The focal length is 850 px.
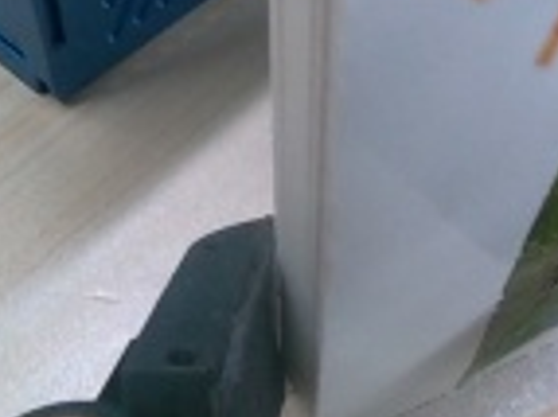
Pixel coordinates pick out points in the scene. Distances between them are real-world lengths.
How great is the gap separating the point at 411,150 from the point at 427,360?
0.033 meters

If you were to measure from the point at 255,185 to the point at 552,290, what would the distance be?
73 mm

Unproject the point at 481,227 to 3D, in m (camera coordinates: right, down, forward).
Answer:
(0.021, 0.002, 0.084)

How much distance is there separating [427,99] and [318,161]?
0.011m

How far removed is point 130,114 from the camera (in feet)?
0.544

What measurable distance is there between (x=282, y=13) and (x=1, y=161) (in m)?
0.104

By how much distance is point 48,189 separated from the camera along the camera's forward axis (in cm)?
15.6

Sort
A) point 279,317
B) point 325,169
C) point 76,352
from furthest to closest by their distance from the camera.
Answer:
point 76,352 > point 279,317 > point 325,169

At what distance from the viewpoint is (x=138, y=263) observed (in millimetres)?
150

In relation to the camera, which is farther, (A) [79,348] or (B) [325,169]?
(A) [79,348]

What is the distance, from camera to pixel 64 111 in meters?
0.165

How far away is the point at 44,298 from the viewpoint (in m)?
0.146

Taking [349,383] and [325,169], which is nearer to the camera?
[325,169]

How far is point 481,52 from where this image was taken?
0.226 feet

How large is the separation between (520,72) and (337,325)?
3.1 centimetres

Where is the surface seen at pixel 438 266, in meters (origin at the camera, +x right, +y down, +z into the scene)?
(0.017, 0.006, 0.086)

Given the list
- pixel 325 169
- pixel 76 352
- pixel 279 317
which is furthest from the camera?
pixel 76 352

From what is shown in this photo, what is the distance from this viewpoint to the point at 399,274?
84 millimetres

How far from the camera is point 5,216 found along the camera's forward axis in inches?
6.03

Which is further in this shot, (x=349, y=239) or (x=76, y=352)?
(x=76, y=352)

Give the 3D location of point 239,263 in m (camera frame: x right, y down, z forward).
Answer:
(-0.004, 0.006, 0.089)

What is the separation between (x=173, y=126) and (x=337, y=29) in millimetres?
105

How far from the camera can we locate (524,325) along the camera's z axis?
0.331 ft
